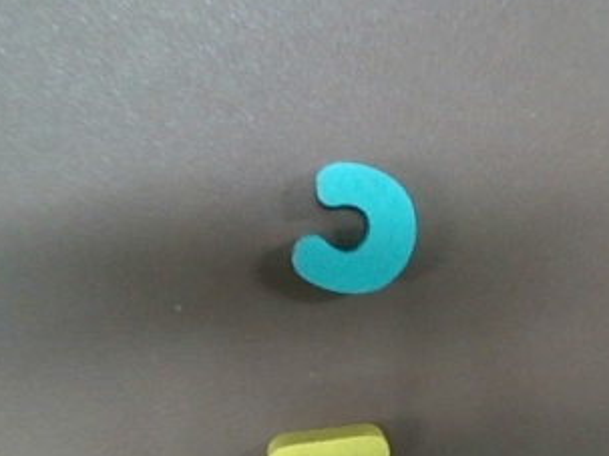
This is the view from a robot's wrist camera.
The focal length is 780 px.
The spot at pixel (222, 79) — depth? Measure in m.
It's 0.153 m away.
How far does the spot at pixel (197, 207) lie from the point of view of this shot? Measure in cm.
The spot at pixel (197, 207) sits about 15.5 cm away.
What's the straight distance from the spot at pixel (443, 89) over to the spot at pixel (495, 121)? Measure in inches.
My estimate is 0.5 in.
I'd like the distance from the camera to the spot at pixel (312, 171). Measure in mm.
Its depth is about 156 mm.
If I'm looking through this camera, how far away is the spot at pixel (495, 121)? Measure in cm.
Its depth is about 15.6 cm.
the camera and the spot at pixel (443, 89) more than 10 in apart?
Nope.
